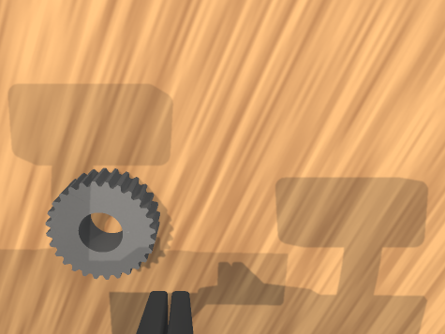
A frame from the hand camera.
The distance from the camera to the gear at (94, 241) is 15.3 cm.
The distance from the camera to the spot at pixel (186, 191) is 15.9 cm.
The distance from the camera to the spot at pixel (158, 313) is 9.5 cm.
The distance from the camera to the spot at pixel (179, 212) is 16.2 cm.
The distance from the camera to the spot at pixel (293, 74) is 14.7 cm.
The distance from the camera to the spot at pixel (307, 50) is 14.5 cm.
